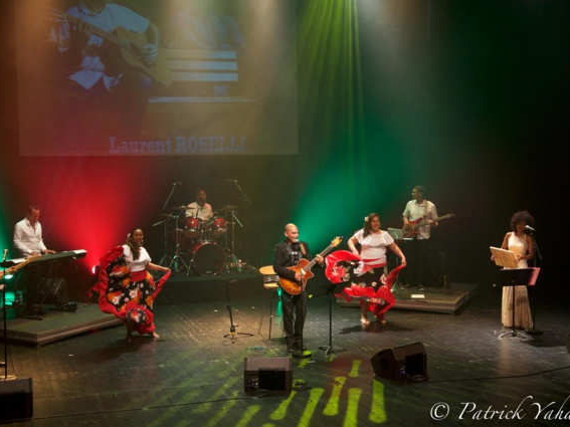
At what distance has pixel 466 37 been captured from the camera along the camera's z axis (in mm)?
13278

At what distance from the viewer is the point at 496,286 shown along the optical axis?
28.1 feet

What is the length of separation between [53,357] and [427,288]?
637 centimetres

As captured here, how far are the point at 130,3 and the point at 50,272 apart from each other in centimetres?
496

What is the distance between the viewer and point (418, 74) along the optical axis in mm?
13867

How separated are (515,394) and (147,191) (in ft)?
28.5

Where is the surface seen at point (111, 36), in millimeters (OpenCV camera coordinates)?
(-3100, -3155, 12093)

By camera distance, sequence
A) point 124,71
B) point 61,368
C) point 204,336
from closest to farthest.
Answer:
point 61,368
point 204,336
point 124,71

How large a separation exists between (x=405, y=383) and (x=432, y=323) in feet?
10.4

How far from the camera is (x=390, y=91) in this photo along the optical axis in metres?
14.0

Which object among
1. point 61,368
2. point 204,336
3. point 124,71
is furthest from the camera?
point 124,71

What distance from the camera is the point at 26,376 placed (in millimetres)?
7558

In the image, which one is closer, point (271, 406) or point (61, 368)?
point (271, 406)

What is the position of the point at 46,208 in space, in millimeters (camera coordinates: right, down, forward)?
(-4465, -94, 12726)

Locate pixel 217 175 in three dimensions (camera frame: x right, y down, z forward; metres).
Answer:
(-1.37, -0.78, 13.76)

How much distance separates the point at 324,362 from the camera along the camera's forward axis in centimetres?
785

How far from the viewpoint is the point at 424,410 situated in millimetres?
6106

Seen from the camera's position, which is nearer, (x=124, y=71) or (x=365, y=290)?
(x=365, y=290)

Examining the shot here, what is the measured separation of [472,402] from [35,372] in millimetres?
4804

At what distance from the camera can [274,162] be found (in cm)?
1404

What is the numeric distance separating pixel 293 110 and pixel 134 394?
7.57 meters

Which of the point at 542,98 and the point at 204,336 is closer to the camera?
the point at 204,336

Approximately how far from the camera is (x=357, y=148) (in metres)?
14.2
